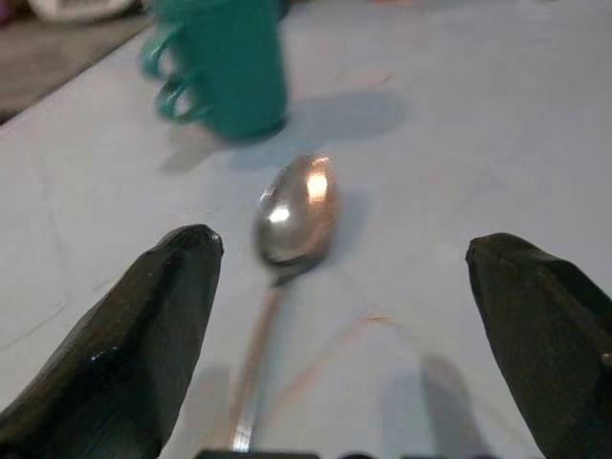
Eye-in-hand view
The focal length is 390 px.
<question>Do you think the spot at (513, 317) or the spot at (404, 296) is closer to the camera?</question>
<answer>The spot at (513, 317).</answer>
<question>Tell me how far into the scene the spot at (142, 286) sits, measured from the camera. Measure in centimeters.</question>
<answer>Approximately 7.0 centimetres.</answer>
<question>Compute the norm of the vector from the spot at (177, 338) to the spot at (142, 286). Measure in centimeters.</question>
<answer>Approximately 1.3 centimetres.</answer>
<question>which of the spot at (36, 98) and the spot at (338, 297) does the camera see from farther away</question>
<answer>The spot at (36, 98).</answer>
